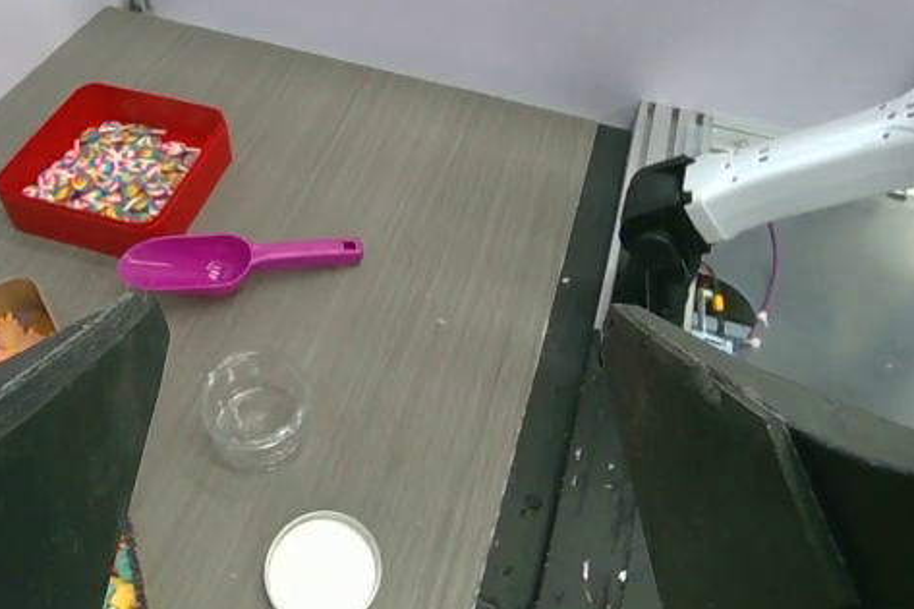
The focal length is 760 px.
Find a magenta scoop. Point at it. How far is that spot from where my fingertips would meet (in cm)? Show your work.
Where the fingertips would meet: at (378, 310), depth ≈ 14.9 cm
Magenta scoop: at (207, 265), depth ≈ 72.7 cm
Forward = object depth − fingertip depth = 72.7 − 14.9 = 57.8 cm
Right of the fingertips ≈ -17.7 cm
Down from the fingertips ≈ 2.9 cm
Straight-line distance = √(forward² + right² + down²) = √(57.8² + (-17.7)² + 2.9²) = 60.5 cm
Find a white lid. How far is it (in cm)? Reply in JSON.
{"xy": [323, 561], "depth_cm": 56.6}
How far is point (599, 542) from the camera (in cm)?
58.4
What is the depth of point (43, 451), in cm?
9.8
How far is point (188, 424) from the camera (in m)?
0.641
